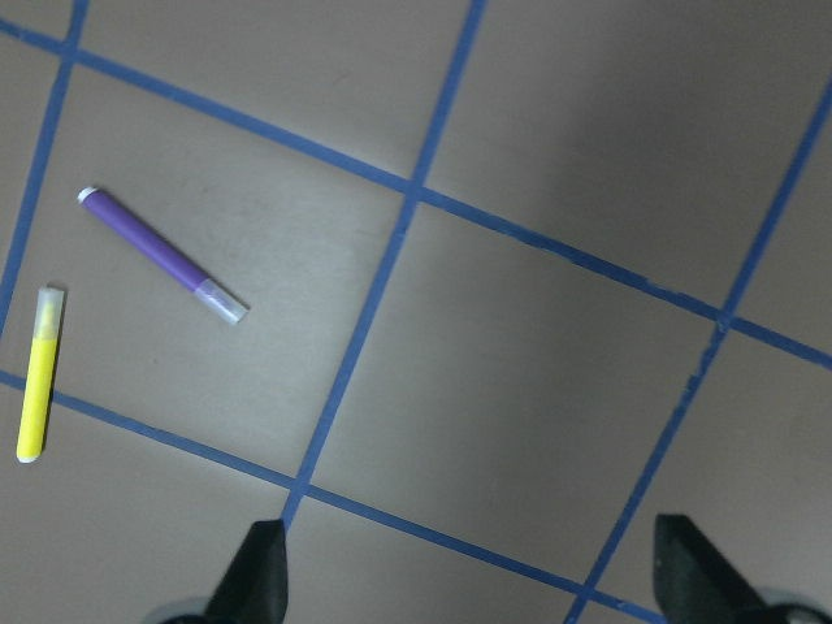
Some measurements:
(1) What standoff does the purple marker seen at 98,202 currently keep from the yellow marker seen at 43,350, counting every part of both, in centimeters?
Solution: 6.1 centimeters
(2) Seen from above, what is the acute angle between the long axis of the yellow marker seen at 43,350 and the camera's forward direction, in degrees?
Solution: 16°
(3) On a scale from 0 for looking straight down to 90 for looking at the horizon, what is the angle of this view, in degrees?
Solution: 11°
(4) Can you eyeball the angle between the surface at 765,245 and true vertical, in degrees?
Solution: 90°
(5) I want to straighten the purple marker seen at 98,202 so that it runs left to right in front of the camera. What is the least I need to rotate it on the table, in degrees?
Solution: 42°
